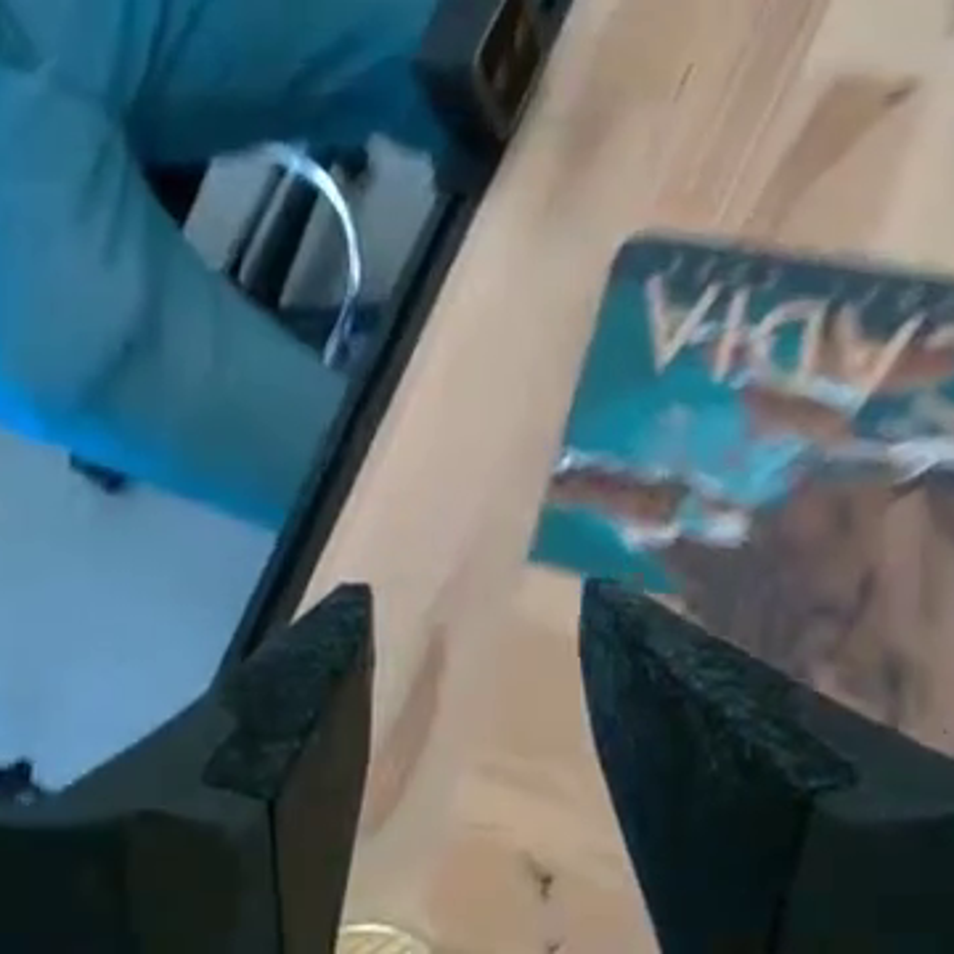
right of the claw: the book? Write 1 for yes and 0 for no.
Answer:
1
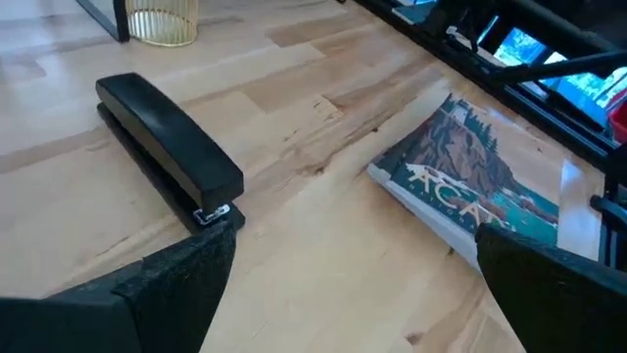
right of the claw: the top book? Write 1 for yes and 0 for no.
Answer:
1
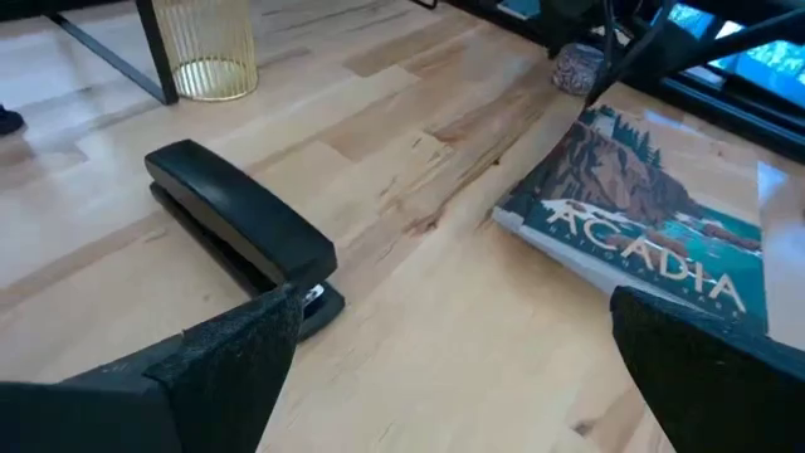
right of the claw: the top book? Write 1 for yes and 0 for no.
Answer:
1
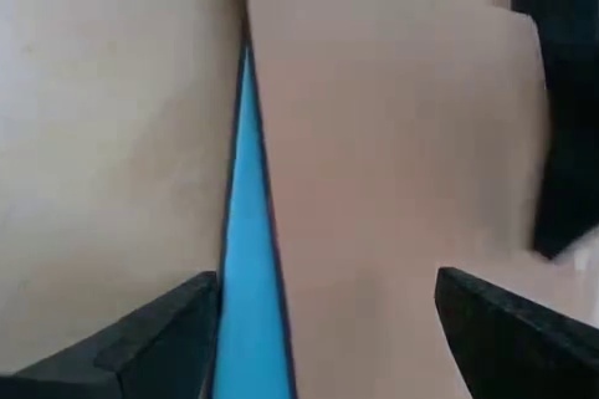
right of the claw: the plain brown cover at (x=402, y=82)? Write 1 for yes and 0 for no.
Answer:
1
